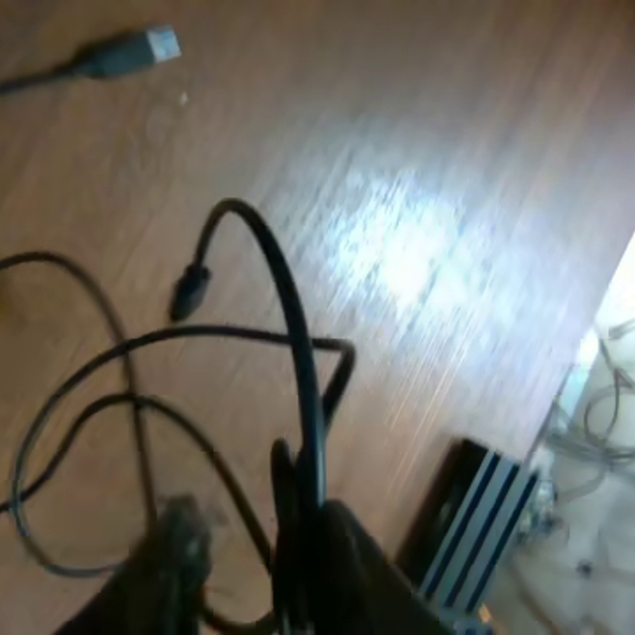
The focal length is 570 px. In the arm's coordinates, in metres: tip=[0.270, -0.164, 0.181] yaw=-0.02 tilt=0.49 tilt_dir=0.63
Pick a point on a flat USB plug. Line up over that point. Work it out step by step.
Flat USB plug: at (138, 50)
Spot straight below the gripper: (104, 336)
Error right in the image ≈ 0.017 m
Error up in the image ≈ 0.130 m
Image right, in the arm's axes = (cos(yaw), sin(yaw)) = (cos(-0.02), sin(-0.02)) = (1.000, -0.020)
Image up, in the arm's axes = (-sin(yaw), cos(yaw)) = (0.020, 1.000)
Move = error right × image right + error up × image up = 0.017 × (1.000, -0.020) + 0.130 × (0.020, 1.000) = (0.020, 0.130) m
Target = tip + move = (0.270, -0.164) + (0.020, 0.130) = (0.290, -0.034) m
Length of the move = √(0.020² + 0.130²) = 0.132 m
Lined up already (within 0.02 m)? 0.132 ≥ 0.02, so no
